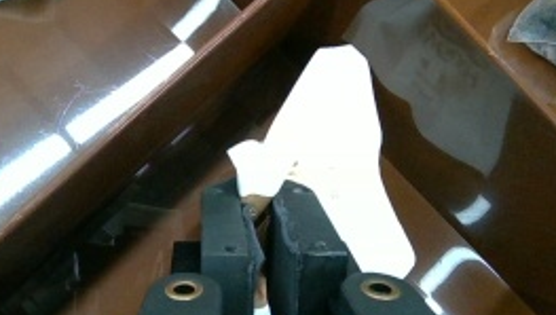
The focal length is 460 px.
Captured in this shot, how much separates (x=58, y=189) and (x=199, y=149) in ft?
0.183

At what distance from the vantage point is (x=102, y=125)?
11.2 centimetres

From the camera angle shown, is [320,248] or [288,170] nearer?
[320,248]

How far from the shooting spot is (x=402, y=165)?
0.427 feet

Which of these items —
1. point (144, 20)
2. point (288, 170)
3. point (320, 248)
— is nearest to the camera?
point (320, 248)

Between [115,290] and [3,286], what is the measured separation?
1.05 inches

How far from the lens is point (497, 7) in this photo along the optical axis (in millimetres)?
153

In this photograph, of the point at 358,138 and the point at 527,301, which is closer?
the point at 358,138

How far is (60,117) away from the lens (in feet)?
0.358

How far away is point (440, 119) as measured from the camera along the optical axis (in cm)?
10.9

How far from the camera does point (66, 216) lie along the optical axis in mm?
83

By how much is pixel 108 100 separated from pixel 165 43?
22mm

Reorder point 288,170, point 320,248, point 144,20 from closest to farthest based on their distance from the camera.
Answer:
1. point 320,248
2. point 288,170
3. point 144,20

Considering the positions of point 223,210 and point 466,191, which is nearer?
point 223,210

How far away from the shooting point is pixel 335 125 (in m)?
0.101

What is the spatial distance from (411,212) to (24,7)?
0.379 ft

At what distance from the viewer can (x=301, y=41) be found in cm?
11.6

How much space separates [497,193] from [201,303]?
0.080m

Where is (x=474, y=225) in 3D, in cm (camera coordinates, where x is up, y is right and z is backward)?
(-1.8, 5.1, -12.8)

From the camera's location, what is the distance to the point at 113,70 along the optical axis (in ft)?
0.378

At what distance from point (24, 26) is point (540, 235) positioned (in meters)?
0.134

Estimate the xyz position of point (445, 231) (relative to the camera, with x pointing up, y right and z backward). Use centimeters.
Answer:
(-2.1, 4.6, -13.3)

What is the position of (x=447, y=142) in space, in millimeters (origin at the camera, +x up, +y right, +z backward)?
(3, 38, -113)
